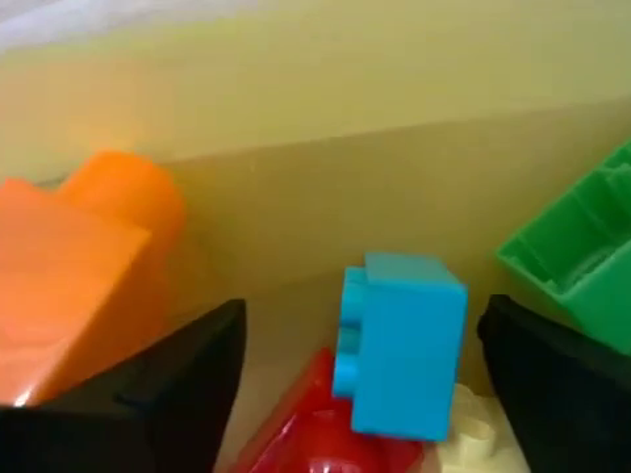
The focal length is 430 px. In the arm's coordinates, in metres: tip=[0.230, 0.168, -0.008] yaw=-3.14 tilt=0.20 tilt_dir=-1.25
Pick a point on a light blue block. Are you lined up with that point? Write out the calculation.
Light blue block: pixel (406, 344)
Going straight down, the gripper lands at: (363, 314)
Error right in the image ~ 0.007 m
Error up in the image ~ 0.004 m
Image right, in the arm's axes = (cos(yaw), sin(yaw)) = (cos(-3.14), sin(-3.14)) = (-1.000, -0.002)
Image up, in the arm's axes = (-sin(yaw), cos(yaw)) = (0.002, -1.000)
Move = error right * image right + error up * image up = 0.007 * (-1.000, -0.002) + 0.004 * (0.002, -1.000) = (-0.007, -0.004) m
New position = tip + move = (0.230, 0.168) + (-0.007, -0.004) = (0.223, 0.164) m
Length of the move = sqrt((-0.007)**2 + (-0.004)**2) = 0.008 m
Lined up (within 0.02 m)? 0.008 < 0.02, so yes
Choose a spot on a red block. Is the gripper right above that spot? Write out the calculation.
Red block: pixel (296, 440)
Going straight down, the gripper lands at: (363, 314)
Error right in the image ~ -0.016 m
Error up in the image ~ -0.024 m
Image right, in the arm's axes = (cos(yaw), sin(yaw)) = (cos(-3.14), sin(-3.14)) = (-1.000, -0.002)
Image up, in the arm's axes = (-sin(yaw), cos(yaw)) = (0.002, -1.000)
Move = error right * image right + error up * image up = -0.016 * (-1.000, -0.002) + (-0.024) * (0.002, -1.000) = (0.016, 0.024) m
New position = tip + move = (0.230, 0.168) + (0.016, 0.024) = (0.246, 0.192) m
Length of the move = sqrt(0.016**2 + 0.024**2) = 0.029 m
Lined up (within 0.02 m)? 0.029 >= 0.02, so no
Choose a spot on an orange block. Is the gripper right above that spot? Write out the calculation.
Orange block: pixel (20, 296)
Going straight down, the gripper lands at: (363, 314)
Error right in the image ~ -0.062 m
Error up in the image ~ 0.015 m
Image right, in the arm's axes = (cos(yaw), sin(yaw)) = (cos(-3.14), sin(-3.14)) = (-1.000, -0.002)
Image up, in the arm's axes = (-sin(yaw), cos(yaw)) = (0.002, -1.000)
Move = error right * image right + error up * image up = -0.062 * (-1.000, -0.002) + 0.015 * (0.002, -1.000) = (0.062, -0.015) m
New position = tip + move = (0.230, 0.168) + (0.062, -0.015) = (0.292, 0.153) m
Length of the move = sqrt(0.062**2 + (-0.015)**2) = 0.064 m
Lined up (within 0.02 m)? 0.064 >= 0.02, so no
